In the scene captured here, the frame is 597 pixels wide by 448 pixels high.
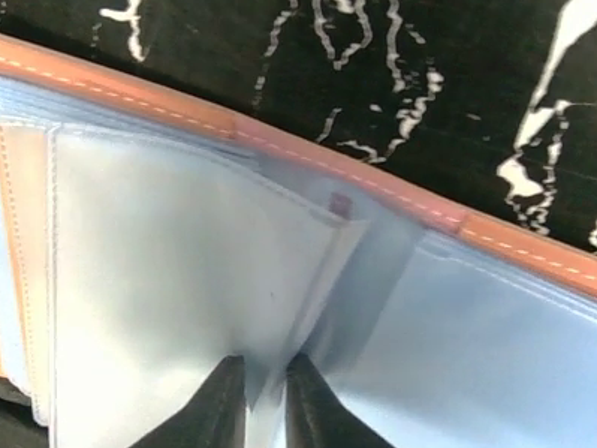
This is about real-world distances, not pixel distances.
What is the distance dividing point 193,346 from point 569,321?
78 millimetres

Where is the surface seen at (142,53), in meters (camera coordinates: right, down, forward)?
(-0.027, -0.029, 0.113)

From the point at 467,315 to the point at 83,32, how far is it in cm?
8.5

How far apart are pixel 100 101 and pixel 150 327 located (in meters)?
0.05

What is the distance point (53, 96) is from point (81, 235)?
0.100 feet

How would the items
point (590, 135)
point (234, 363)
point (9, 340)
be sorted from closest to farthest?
1. point (590, 135)
2. point (234, 363)
3. point (9, 340)

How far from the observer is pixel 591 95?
9.8cm

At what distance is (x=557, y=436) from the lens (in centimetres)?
12.8

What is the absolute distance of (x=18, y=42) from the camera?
11.7cm

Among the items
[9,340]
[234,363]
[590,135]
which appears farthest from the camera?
[9,340]

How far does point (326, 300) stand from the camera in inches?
4.98

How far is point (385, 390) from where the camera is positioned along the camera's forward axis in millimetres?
136

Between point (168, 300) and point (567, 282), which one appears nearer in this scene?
point (567, 282)

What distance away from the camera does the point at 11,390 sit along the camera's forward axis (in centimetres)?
20.5

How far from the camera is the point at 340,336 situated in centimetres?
13.2

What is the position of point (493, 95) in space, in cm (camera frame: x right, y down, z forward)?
(2.9, -1.9, 10.2)

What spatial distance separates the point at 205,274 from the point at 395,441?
58 millimetres

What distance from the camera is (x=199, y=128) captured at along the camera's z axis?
117 mm

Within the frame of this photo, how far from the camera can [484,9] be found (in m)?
0.10

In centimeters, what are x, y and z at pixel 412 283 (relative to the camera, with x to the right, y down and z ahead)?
(2.1, 1.1, 12.0)

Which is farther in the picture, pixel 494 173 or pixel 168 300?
pixel 168 300

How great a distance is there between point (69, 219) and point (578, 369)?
10.4cm

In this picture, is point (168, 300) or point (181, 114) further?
point (168, 300)
